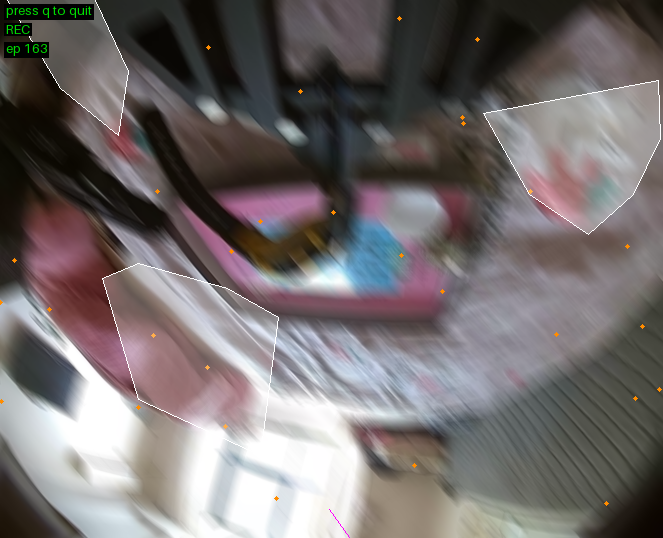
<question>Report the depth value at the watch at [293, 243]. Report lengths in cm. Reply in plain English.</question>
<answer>I'd estimate 11.3cm.</answer>
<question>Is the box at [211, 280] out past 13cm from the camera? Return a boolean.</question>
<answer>true</answer>
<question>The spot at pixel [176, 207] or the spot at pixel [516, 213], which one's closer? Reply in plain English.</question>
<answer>the spot at pixel [516, 213]</answer>
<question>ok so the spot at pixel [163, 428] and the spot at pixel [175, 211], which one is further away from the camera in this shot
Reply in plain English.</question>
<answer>The spot at pixel [163, 428], by depth.</answer>
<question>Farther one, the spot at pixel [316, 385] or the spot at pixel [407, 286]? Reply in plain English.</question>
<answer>The more distant is the spot at pixel [316, 385].</answer>
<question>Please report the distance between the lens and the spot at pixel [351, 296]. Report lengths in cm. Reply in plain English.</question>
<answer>That's 32.7cm.</answer>
